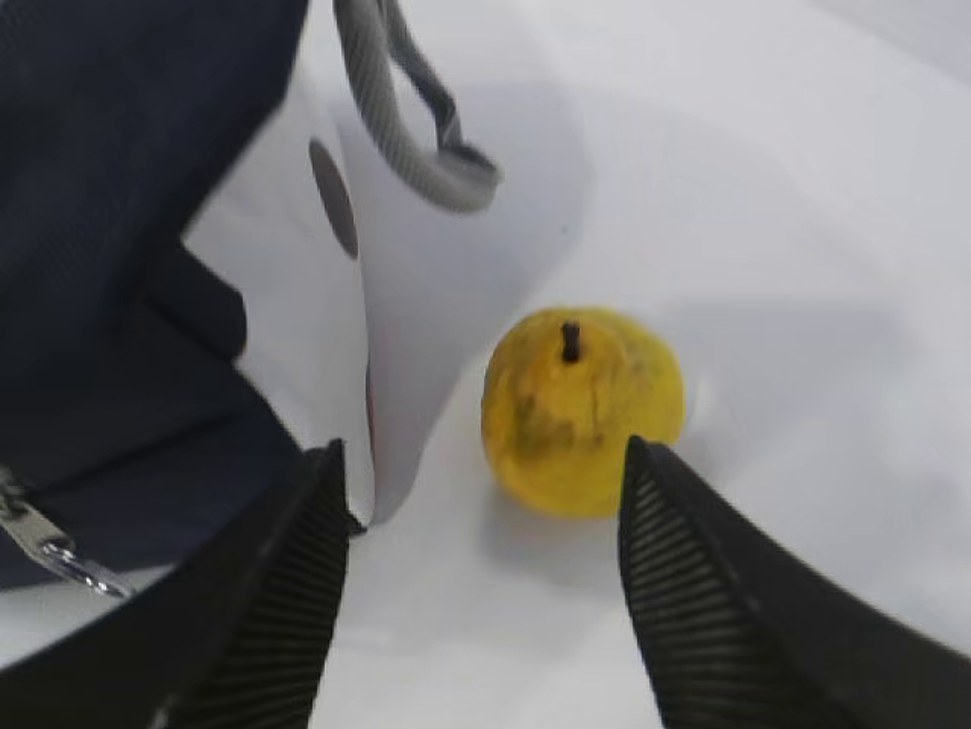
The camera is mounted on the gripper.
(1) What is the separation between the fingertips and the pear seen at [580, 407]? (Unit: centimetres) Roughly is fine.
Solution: 9
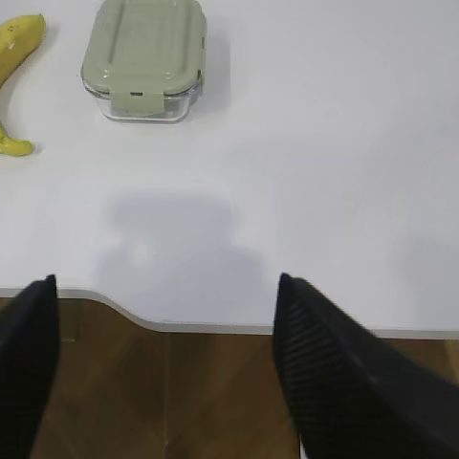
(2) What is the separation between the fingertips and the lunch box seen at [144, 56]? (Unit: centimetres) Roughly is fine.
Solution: 33
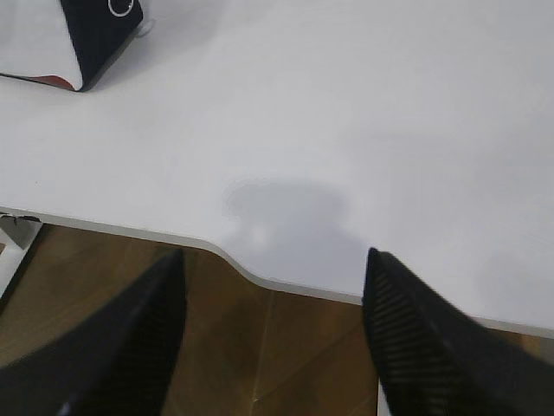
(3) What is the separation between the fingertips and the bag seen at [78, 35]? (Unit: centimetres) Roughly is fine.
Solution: 37
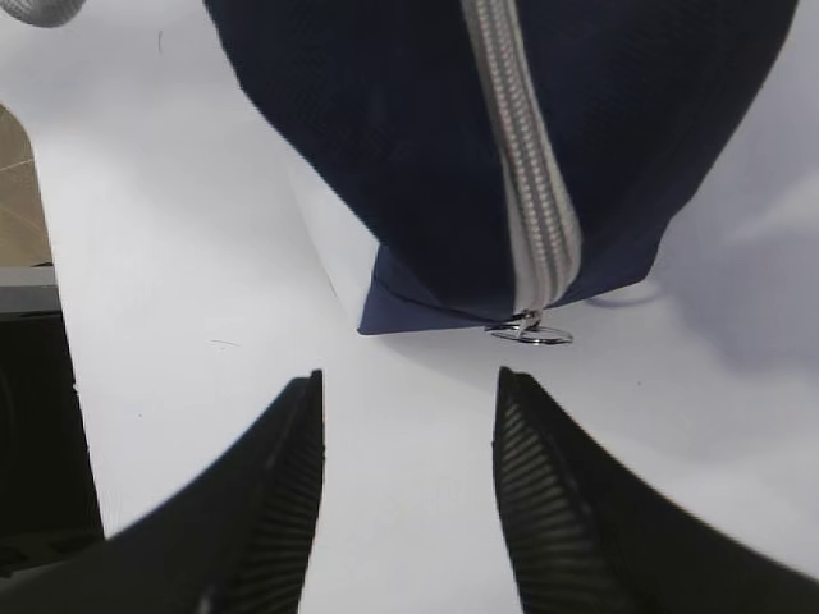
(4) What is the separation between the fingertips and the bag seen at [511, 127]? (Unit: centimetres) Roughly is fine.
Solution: 6
